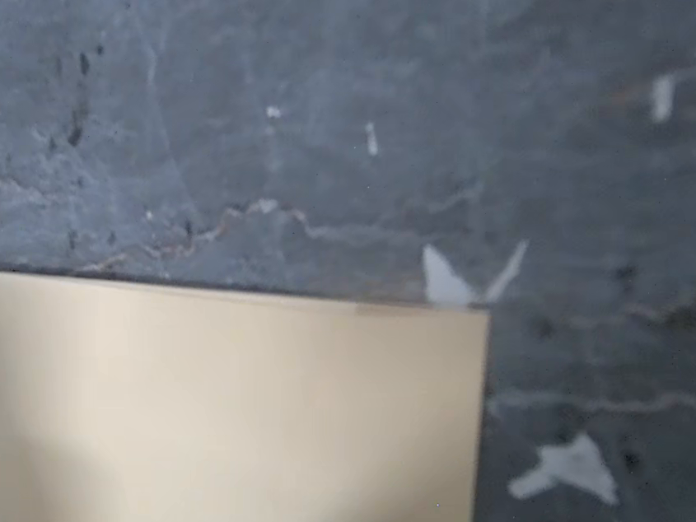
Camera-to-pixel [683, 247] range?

Around 0.063 m

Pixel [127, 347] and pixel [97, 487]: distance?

Around 0.030 m

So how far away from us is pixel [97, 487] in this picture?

Around 0.099 m

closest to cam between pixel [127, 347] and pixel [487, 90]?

Pixel [487, 90]

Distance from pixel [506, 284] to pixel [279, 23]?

Around 0.043 m

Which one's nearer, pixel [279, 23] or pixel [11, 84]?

Pixel [279, 23]

